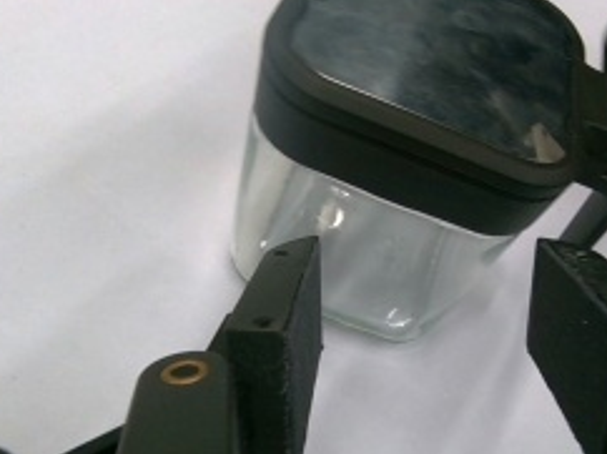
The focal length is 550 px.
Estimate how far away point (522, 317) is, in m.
0.201
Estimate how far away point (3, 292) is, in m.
0.150
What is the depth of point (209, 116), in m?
0.205
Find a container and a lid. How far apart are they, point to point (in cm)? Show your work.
Container: pixel (427, 131), depth ≈ 10.8 cm
Lid: pixel (422, 76), depth ≈ 11.6 cm
Difference in the image plane ≈ 1.4 cm
Depth difference = 11.6 − 10.8 = 0.8 cm
Distance = √(difference in the image plane² + depth difference²) = √(1.4² + 0.8²) = 1.6 cm
